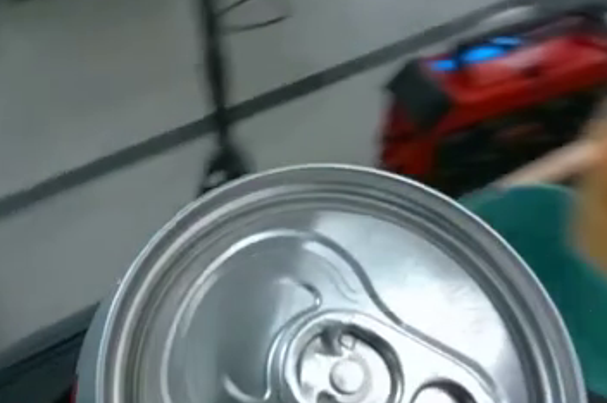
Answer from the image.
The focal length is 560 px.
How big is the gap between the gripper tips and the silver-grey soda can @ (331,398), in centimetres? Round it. 4 centimetres.
